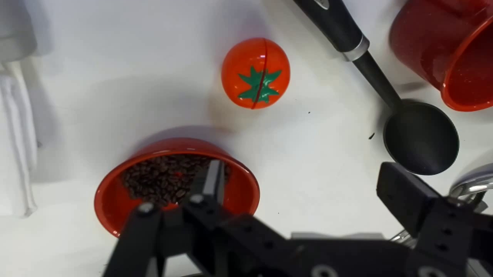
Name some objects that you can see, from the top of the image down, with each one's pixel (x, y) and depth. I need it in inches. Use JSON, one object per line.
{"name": "red mug", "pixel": [448, 44], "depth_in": 7.9}
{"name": "toy tomato", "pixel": [255, 72], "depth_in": 8.6}
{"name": "black ladle", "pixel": [419, 137], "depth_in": 12.6}
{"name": "white cloth", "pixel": [18, 142], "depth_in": 9.0}
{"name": "shiny metal utensil", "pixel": [479, 179], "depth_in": 17.6}
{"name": "shiny metal utensil", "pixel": [472, 191], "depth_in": 17.9}
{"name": "red bowl", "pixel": [113, 204], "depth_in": 12.2}

